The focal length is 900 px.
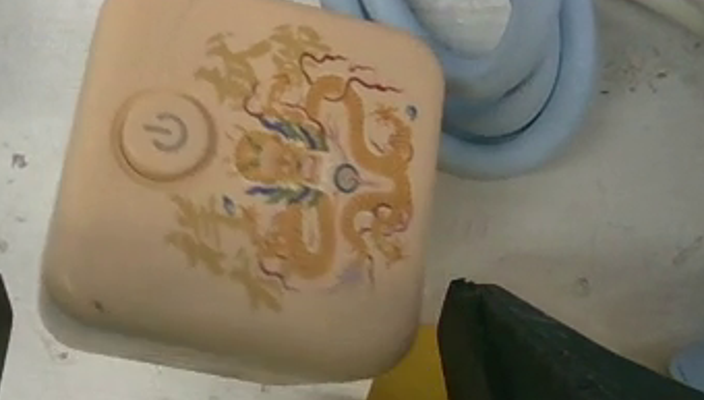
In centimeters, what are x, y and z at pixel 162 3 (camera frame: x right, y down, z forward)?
(-2.8, -2.9, 12.8)

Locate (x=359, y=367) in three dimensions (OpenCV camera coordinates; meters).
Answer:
(0.001, 0.023, 0.125)

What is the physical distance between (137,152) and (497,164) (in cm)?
7.5

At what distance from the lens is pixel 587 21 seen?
156 millimetres

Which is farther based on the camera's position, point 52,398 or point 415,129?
point 52,398

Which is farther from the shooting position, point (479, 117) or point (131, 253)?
point (479, 117)

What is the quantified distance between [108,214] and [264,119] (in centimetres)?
2.6

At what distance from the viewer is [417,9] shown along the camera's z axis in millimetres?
190

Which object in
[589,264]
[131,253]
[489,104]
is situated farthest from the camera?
[589,264]

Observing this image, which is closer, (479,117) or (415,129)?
(415,129)

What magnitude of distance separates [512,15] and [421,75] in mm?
25

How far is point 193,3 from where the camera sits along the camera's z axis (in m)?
0.130

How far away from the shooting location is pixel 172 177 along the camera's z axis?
4.87 inches

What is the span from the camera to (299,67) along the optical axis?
0.436 feet

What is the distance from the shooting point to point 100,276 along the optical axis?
11.6 centimetres

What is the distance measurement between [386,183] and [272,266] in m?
0.021

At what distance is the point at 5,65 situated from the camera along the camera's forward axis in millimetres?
208

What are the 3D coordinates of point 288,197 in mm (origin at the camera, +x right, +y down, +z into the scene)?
(-9, 0, 125)

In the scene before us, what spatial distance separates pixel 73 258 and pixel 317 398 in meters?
0.106

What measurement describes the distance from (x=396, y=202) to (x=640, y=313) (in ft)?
0.288

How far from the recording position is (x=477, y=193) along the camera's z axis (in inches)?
7.71

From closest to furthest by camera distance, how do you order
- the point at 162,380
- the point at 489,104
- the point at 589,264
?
the point at 489,104 → the point at 589,264 → the point at 162,380

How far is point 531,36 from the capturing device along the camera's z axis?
151 mm
